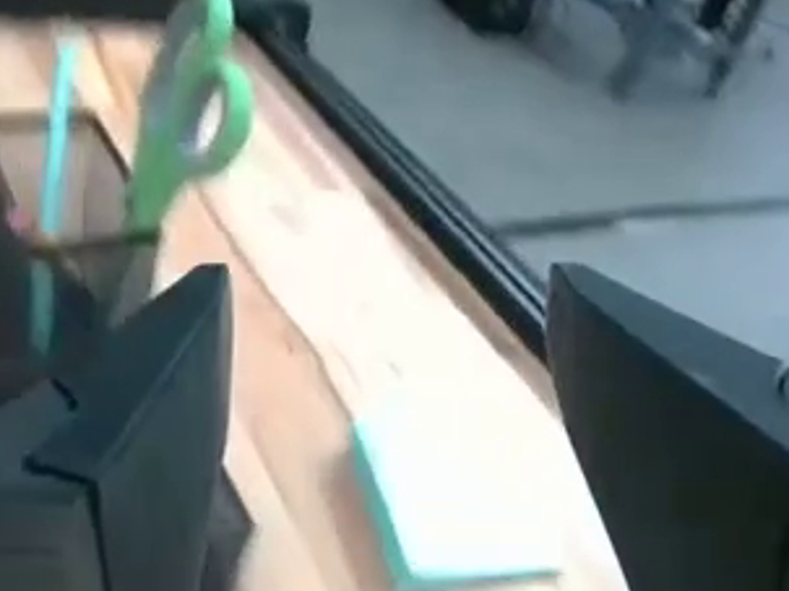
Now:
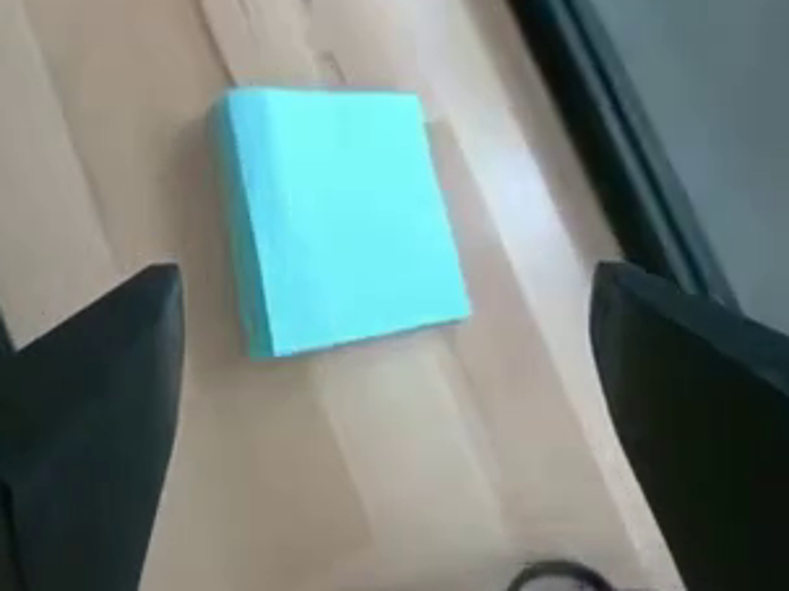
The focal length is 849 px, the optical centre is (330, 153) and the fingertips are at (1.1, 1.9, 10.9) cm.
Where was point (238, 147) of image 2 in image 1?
[367, 459]
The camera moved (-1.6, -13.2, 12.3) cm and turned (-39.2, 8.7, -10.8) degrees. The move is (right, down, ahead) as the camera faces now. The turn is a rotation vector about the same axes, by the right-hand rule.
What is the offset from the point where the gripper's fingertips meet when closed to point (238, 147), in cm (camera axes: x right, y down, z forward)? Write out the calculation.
Match in image 1: (367, 459)
Lens distortion: small
With the camera's turn undone = (367, 459) rotated by (39.2, -8.7, 10.8) degrees = (232, -155)
Disparity in y = -155 - 147 = -302 px
Pixels from centre = -155 - 153 = -308 px
Depth = (focal length · move down - pixels from centre · move ahead) / disparity = (849 · (-13.2) - (-308) · 12.3) / (-302) = (-11206.8 - (-3788.4)) / (-302) = -7418.4 / (-302) = 24.6 cm
Right of the camera = (x - centre x) · depth / focal length = (238 - 330) · 24.6 / 849 = -2.7 cm
Down from the camera = (y - centre y) · depth / focal length = (147 - 153) · 24.6 / 849 = -0.2 cm
From the fingertips = (right, down, depth) - fingertips = (-2.7, -0.2, 24.6) - (1.1, 1.9, 10.9) = (-3.8, -2.1, 13.7) cm
Is that point where the fingertips would close? no
